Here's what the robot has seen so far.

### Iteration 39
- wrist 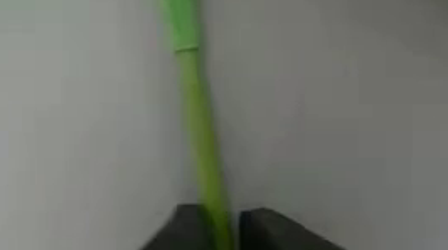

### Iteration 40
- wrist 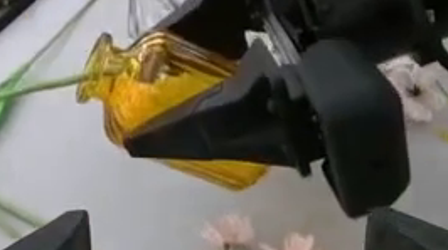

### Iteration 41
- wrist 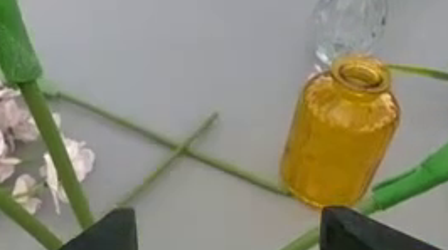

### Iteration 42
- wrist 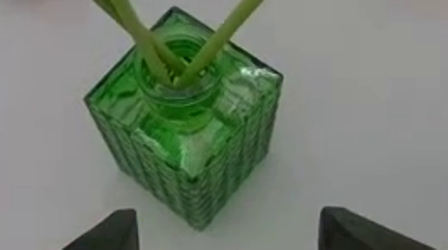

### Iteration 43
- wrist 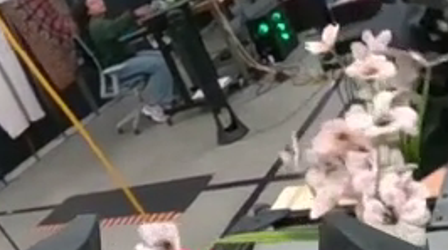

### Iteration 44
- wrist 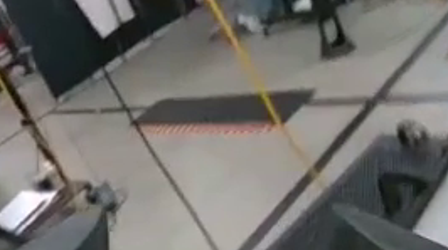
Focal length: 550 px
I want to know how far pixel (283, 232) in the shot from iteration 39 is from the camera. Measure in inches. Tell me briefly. About 3.6 in.
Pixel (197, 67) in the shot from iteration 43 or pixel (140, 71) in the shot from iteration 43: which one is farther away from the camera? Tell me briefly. Pixel (140, 71) in the shot from iteration 43 is deeper.
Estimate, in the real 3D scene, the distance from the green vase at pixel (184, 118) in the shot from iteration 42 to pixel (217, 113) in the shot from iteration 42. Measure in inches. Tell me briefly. About 0.5 in, straight-line.
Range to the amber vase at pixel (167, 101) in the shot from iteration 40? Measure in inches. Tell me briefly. The amber vase at pixel (167, 101) in the shot from iteration 40 sits about 9.5 in away.
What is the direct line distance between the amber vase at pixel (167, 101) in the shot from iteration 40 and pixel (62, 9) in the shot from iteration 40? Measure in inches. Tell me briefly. The distance is about 21.1 in.
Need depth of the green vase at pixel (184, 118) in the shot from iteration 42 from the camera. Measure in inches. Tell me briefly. The green vase at pixel (184, 118) in the shot from iteration 42 sits about 7.3 in away.
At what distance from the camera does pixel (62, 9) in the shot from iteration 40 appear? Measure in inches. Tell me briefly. The depth is 28.4 in.
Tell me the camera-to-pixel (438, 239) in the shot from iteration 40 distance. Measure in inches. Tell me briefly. Around 3.5 in.
